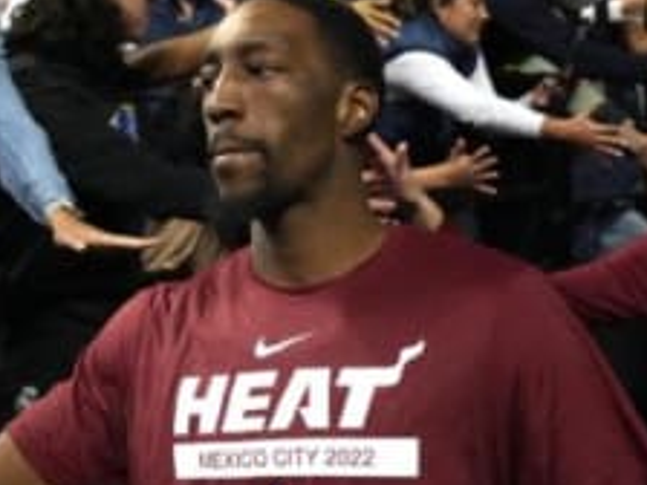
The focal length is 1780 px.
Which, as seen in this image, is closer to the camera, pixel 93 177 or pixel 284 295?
pixel 284 295

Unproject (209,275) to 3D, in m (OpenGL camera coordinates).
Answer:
(-0.17, -0.05, -2.56)

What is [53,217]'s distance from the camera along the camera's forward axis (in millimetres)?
3569

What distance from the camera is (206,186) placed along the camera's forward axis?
4.05 m

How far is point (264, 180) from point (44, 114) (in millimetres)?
1934

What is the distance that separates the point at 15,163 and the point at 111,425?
4.37 feet

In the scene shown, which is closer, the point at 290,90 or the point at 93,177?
the point at 290,90

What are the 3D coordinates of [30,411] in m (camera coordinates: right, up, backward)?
(-0.43, -0.25, -2.57)

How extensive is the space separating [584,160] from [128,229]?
227 cm

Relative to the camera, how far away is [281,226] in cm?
242

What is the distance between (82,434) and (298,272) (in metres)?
0.40

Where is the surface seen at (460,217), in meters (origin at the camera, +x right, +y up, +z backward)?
(0.41, 0.07, -5.39)

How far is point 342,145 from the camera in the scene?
2.46 metres

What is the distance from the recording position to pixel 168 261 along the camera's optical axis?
416cm

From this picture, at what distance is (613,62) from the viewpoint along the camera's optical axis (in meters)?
6.55

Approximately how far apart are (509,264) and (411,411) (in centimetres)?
25

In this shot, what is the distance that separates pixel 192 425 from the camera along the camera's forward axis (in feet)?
7.76

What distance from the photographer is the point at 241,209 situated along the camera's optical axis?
2.38 m

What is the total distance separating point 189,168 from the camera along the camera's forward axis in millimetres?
4201

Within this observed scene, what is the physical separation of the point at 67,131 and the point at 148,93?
62 centimetres

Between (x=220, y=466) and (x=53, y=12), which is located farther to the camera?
(x=53, y=12)
